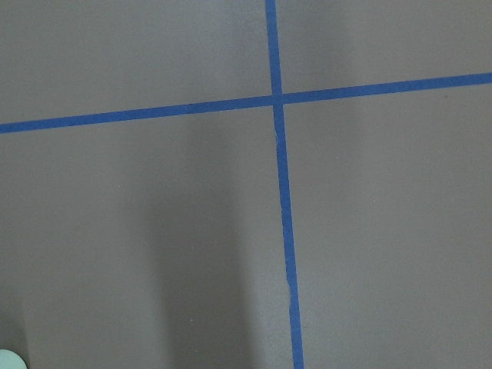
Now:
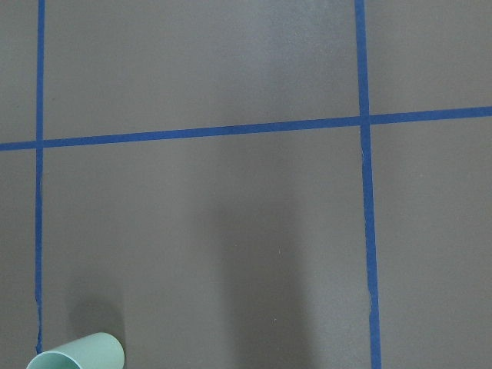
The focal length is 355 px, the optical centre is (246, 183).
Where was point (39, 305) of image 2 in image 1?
out of view
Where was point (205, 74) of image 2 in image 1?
[101, 52]
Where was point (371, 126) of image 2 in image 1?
[284, 106]
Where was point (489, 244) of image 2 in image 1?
[406, 226]
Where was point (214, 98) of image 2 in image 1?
[112, 78]
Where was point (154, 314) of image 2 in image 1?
[58, 324]
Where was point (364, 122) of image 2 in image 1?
[276, 102]
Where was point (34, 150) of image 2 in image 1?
out of view
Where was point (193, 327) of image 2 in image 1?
[103, 334]
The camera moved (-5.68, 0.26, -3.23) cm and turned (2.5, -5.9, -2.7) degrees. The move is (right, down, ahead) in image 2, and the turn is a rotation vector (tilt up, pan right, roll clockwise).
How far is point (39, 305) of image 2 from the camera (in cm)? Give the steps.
Match in image 1: out of view, so can't triangulate
Depth by eye ≈ 44.6 cm
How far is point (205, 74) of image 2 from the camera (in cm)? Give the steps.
Match in image 1: (101, 52)
Lens distortion: small
Corrected for the turn = (101, 52) rotated by (-2.5, 5.9, 2.7) degrees = (149, 68)
Disparity in x = 149 - 205 = -56 px
Pixels from centre = 149 - 246 = -97 px
Depth = (focal length * move right - pixels from centre * move ahead) / disparity = (355 * (-5.68) - (-97) * (-3.23)) / (-56) = (-2016.4 - 313.31) / (-56) = -2329.71 / (-56) = 41.6 cm
